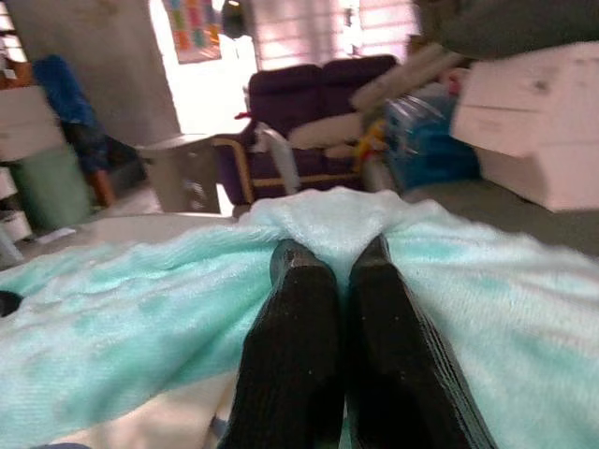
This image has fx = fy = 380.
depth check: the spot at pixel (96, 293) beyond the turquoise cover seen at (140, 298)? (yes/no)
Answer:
yes
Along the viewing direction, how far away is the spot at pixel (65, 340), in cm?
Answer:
11.4cm
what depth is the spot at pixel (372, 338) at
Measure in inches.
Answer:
2.4in
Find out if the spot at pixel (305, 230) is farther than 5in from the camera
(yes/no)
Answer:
no
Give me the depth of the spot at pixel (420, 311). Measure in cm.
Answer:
6.8cm
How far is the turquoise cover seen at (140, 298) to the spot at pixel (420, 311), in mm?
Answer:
86mm
